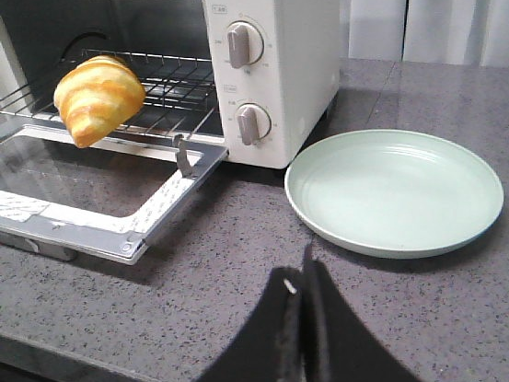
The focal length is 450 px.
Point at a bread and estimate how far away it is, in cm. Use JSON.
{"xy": [101, 94], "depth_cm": 41.7}
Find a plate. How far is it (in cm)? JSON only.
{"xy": [385, 193], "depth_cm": 44.5}
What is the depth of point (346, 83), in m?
0.693
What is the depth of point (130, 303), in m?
0.349
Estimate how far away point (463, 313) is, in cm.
32.8
